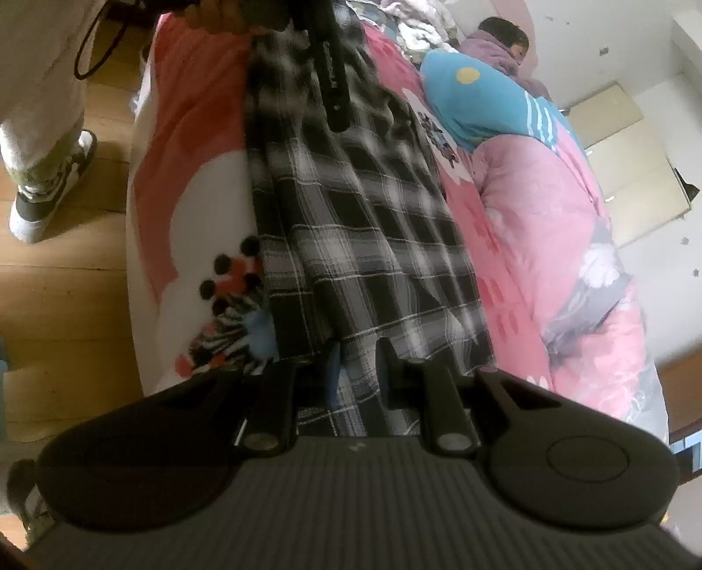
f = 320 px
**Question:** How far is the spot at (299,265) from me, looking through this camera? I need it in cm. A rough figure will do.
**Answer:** 17

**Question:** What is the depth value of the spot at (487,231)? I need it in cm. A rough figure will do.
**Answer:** 62

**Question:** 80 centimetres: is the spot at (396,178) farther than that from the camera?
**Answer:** Nope

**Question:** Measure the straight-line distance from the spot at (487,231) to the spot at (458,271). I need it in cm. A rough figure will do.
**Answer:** 34

